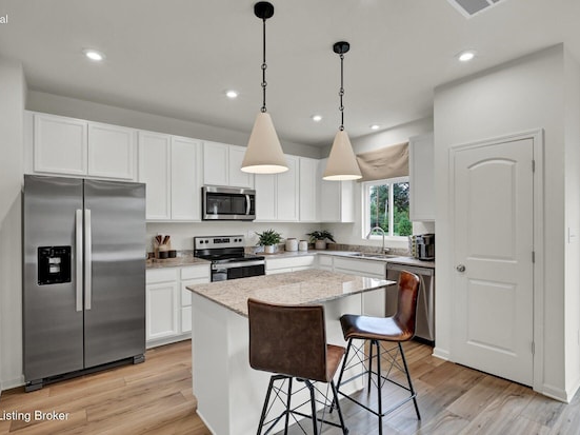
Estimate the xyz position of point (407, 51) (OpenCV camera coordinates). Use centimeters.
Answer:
(90, -126, 257)

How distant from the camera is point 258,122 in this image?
1988mm

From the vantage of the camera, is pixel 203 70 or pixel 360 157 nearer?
pixel 203 70

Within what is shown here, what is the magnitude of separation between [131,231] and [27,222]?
0.76 meters

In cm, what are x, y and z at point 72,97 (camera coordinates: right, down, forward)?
(-225, -124, 352)

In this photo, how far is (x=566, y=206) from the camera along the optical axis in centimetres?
247

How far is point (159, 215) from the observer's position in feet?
12.4

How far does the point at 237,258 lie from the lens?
4.08m

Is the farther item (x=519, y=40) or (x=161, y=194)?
(x=161, y=194)

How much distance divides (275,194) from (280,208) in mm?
213

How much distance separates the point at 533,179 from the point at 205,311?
2602mm

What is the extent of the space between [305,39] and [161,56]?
1.14 metres

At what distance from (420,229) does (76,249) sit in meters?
3.67

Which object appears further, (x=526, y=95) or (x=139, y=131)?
(x=139, y=131)

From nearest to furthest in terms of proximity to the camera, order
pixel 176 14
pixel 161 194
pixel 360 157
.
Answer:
pixel 176 14 → pixel 161 194 → pixel 360 157

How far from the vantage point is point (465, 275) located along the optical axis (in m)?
2.99

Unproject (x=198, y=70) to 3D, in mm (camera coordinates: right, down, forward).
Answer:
(-778, -1253, 2889)

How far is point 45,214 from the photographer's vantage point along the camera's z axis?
2.75 meters

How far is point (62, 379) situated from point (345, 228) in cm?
391

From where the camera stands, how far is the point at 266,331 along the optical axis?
1.64 m

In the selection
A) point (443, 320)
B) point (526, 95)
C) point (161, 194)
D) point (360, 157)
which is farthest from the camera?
point (360, 157)

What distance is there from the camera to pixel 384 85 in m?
3.21

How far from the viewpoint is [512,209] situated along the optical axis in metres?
2.71
